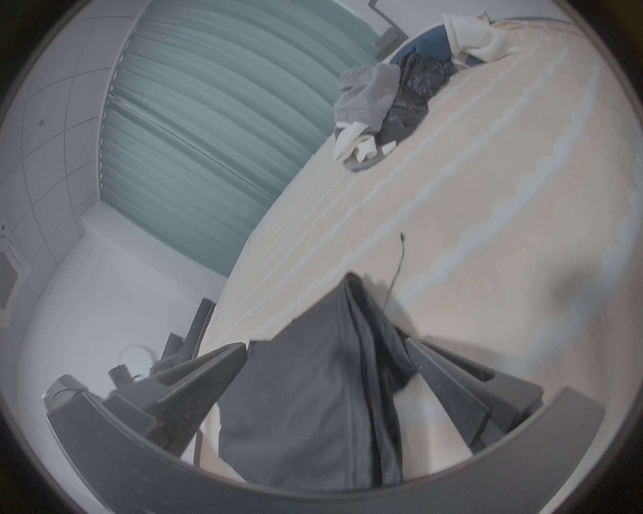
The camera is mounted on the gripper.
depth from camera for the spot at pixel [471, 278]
8.5 cm
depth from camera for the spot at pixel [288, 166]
143.4 cm
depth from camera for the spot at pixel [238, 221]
183.0 cm
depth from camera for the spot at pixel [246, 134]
121.8 cm
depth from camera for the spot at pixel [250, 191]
159.5 cm
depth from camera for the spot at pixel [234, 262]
229.6 cm
